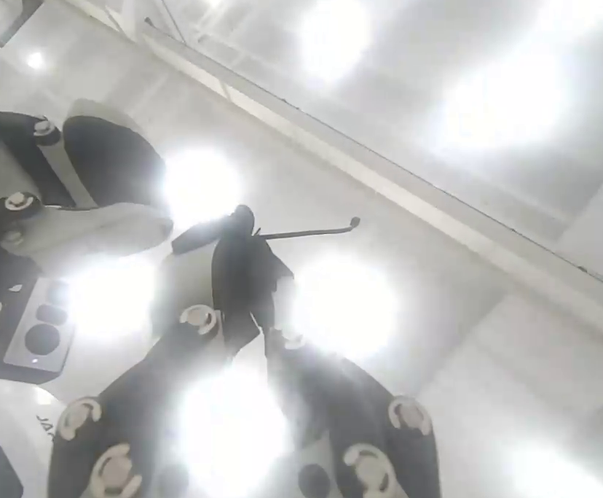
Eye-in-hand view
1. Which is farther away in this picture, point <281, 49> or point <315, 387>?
Point <281, 49>
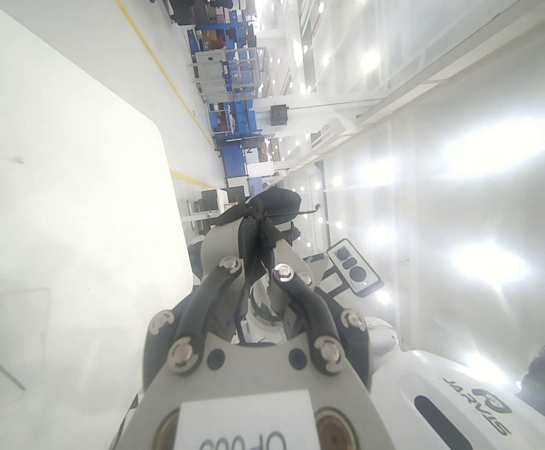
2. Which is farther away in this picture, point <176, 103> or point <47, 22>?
Point <176, 103>
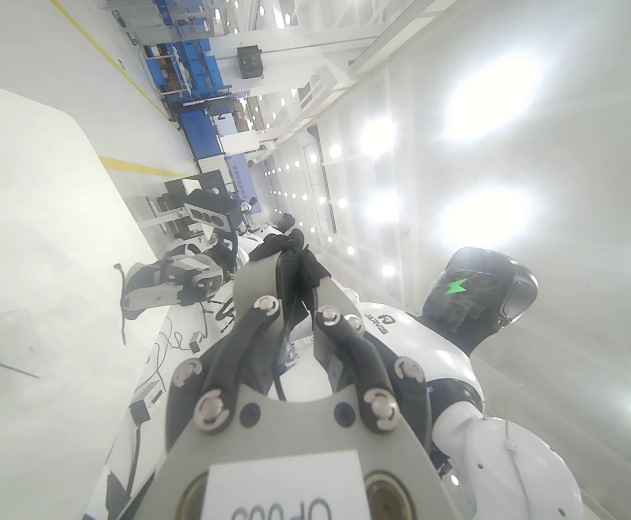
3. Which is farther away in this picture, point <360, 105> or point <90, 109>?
Point <360, 105>
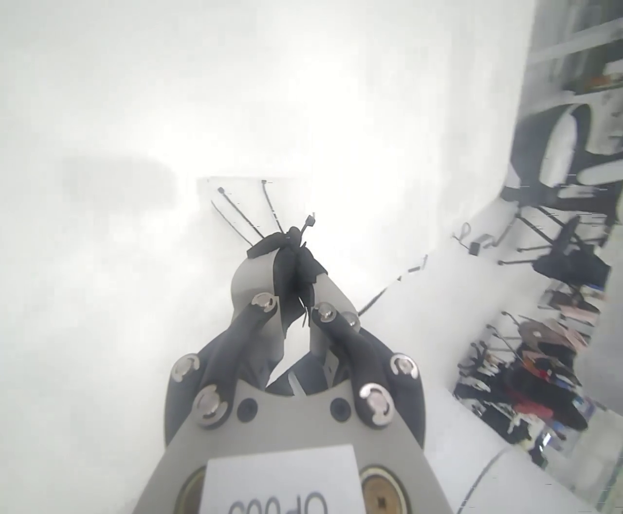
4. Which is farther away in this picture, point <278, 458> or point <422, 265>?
Point <422, 265>
